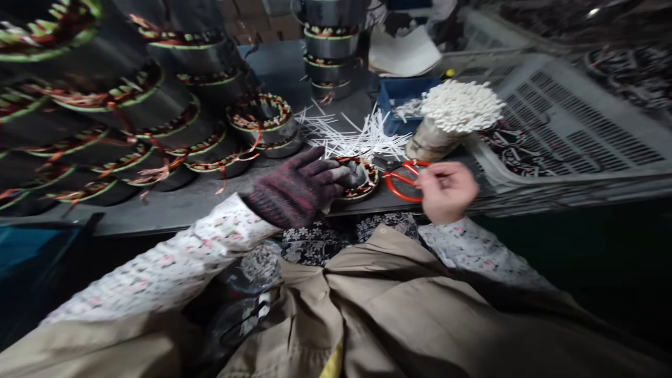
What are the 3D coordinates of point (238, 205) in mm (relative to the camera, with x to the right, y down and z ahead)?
(-101, 22, 175)

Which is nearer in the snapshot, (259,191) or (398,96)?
(259,191)

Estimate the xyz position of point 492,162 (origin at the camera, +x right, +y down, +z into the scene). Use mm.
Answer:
(335, -77, 346)

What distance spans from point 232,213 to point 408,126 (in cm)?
41.0

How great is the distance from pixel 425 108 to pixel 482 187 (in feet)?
0.752

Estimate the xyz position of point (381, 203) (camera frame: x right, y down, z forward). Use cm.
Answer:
(9.4, 3.6, 32.4)

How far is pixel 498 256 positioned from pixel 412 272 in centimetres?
14.2

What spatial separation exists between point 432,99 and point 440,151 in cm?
11.7

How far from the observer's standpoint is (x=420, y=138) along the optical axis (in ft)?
1.010

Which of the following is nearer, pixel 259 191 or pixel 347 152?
pixel 259 191

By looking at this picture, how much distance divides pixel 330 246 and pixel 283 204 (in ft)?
1.006

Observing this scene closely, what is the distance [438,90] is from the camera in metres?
0.246

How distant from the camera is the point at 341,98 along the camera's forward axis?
486 mm

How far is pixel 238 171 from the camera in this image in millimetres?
366

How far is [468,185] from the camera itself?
0.199m

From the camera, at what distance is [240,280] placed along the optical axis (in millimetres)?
763

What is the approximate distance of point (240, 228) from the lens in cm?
17.2

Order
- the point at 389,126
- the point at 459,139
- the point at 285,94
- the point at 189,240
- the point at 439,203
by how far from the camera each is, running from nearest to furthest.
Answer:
the point at 189,240 < the point at 439,203 < the point at 459,139 < the point at 389,126 < the point at 285,94

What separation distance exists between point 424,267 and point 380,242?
114 mm

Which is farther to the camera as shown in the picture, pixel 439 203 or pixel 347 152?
pixel 347 152

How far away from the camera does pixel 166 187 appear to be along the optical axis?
36.5 cm

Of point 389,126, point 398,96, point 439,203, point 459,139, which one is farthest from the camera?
point 398,96

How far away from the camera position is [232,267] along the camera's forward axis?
0.793 m
